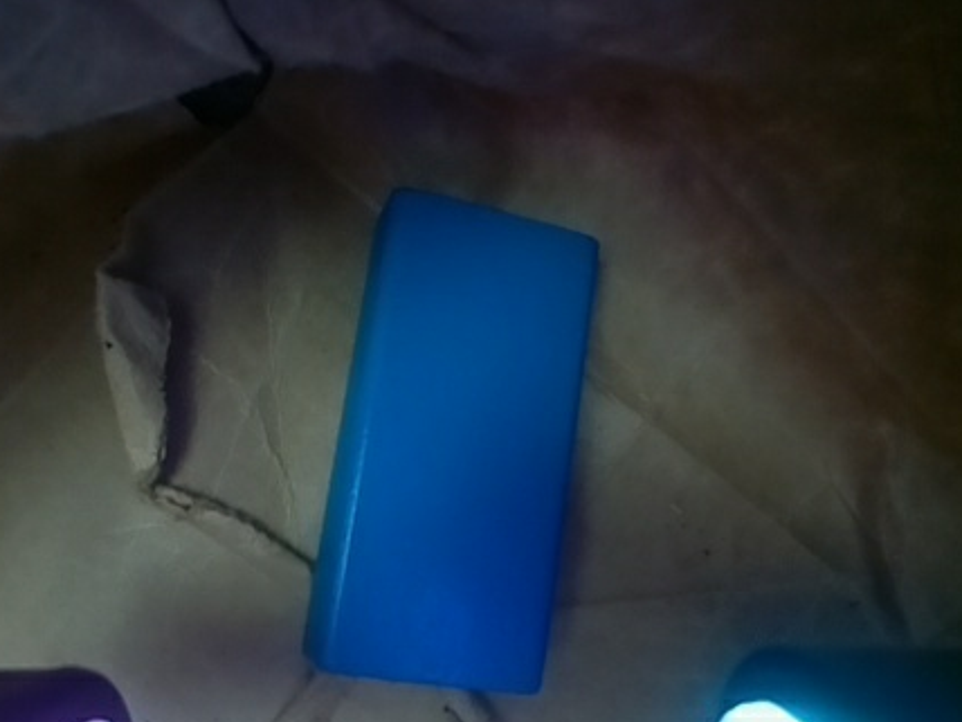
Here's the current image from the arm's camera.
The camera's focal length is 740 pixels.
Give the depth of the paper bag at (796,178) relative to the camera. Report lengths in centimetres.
11.5 cm
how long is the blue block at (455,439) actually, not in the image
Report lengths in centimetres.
6.1 cm
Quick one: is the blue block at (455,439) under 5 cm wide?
yes
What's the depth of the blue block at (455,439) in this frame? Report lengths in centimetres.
9.3 cm
